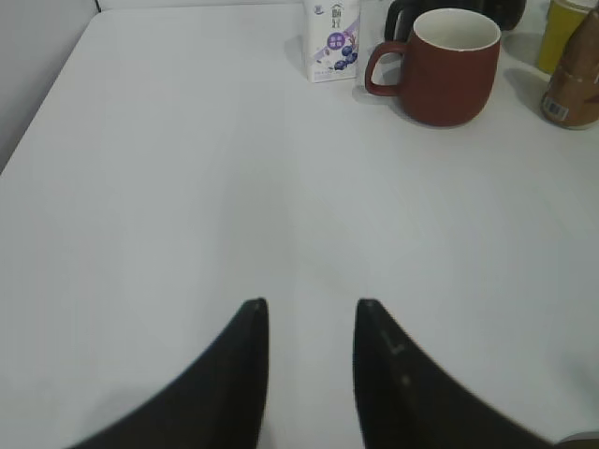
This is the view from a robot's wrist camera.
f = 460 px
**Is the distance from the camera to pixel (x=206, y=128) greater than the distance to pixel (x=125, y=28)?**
No

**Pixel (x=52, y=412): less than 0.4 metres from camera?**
Yes

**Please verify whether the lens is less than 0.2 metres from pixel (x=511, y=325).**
No

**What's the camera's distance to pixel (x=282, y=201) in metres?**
~0.392 metres

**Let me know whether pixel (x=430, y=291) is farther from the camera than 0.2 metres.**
Yes

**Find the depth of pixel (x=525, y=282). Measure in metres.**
~0.332 metres

